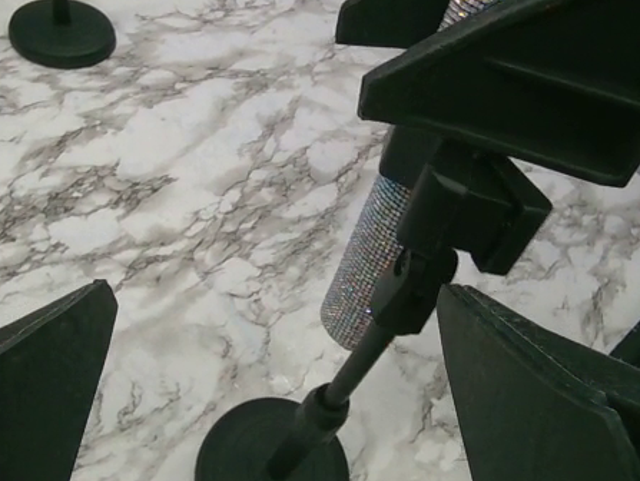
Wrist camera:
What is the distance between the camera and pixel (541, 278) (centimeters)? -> I'd say 59.5 centimeters.
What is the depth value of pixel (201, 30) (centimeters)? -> Roughly 68.2 centimeters from the viewpoint.
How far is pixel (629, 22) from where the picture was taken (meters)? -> Its depth is about 0.148 meters.
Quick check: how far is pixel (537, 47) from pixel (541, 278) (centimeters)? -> Looks like 48.4 centimeters.
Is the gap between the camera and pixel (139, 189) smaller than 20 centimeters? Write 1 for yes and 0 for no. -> 0
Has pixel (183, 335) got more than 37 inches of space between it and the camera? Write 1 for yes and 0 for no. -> 0
